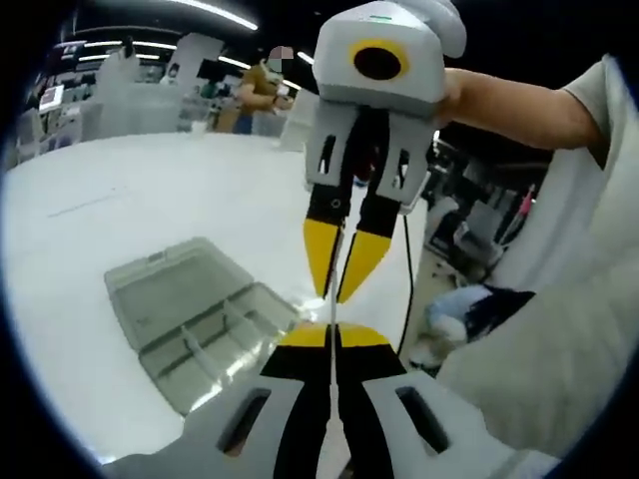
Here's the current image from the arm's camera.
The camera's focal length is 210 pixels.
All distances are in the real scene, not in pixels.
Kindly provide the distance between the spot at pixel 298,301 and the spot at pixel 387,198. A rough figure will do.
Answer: My estimate is 22 cm.
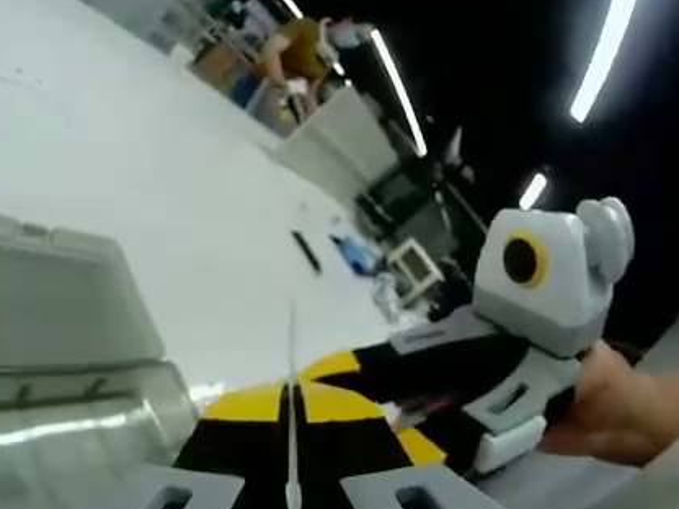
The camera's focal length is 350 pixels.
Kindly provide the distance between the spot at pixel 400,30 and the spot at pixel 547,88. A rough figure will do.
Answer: My estimate is 209 cm.
